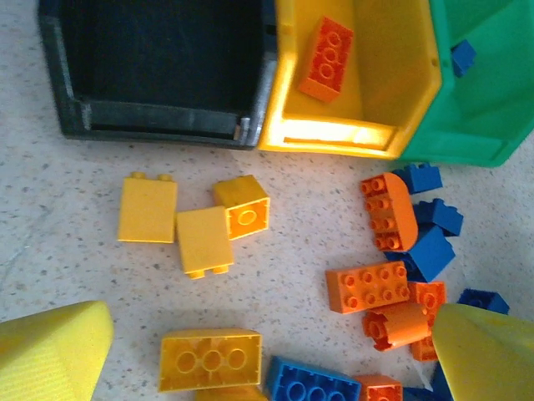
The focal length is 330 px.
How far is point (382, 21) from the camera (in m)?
0.271
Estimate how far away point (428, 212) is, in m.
0.273
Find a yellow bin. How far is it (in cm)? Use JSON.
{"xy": [392, 81], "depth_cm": 25.9}
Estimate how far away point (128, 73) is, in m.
0.232
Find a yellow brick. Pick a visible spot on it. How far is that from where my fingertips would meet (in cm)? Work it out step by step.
Where the fingertips would meet: pixel (271, 319), depth ≈ 9.3 cm
Yellow brick: pixel (148, 200), depth ≈ 19.7 cm
Ahead = object depth - fingertip depth = 19.7 - 9.3 = 10.4 cm
Right of the fingertips ≈ -7.3 cm
Down from the fingertips ≈ -3.4 cm
Straight-line distance = √(ahead² + right² + down²) = √(10.4² + (-7.3)² + (-3.4)²) = 13.2 cm
